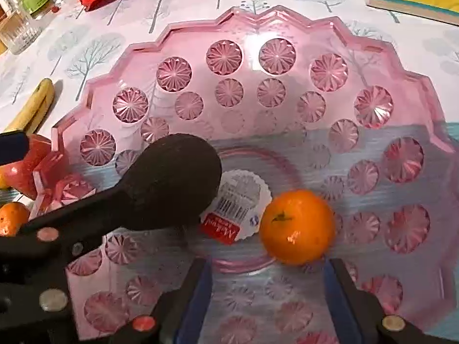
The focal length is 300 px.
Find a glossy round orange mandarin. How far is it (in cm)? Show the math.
Location: (298, 226)
Edge pixels: (278, 261), (316, 195)
Size in the image = sqrt((316 - 278)^2 + (261 - 195)^2) = 76 px
Actual size: about 4.4 cm
Depth = focal length * actual size / size in the image = 300 * 4.4 / 76 = 17.4 cm
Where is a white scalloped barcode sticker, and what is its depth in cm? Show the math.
Location: (237, 202)
Edge pixels: (220, 242), (255, 173)
Size in the image = sqrt((255 - 220)^2 + (242 - 173)^2) = 77 px
Actual size: about 5.6 cm
Depth = focal length * actual size / size in the image = 300 * 5.6 / 77 = 21.8 cm
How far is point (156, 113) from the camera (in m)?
0.22
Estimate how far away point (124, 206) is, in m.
0.12
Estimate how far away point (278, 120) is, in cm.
22.9
